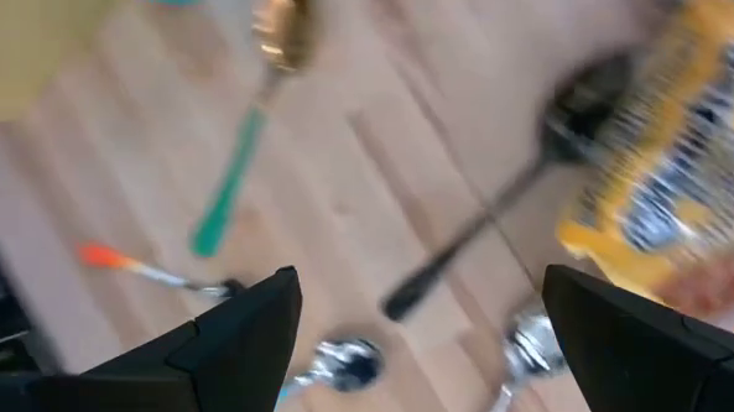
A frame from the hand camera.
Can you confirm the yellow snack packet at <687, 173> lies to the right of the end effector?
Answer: Yes
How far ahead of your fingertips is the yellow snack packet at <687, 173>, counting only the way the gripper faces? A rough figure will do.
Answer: 7 centimeters
